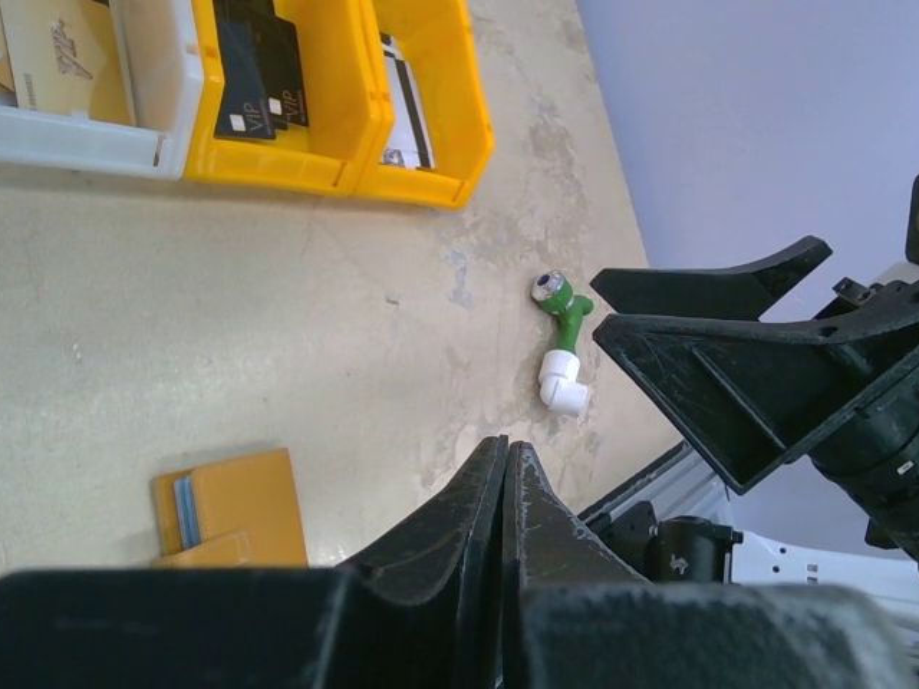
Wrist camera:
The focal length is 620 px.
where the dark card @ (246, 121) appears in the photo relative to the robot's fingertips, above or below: above
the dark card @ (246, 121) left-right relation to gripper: left
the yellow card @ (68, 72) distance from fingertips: 37.7 centimeters
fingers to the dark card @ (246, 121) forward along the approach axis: 32.0 centimeters
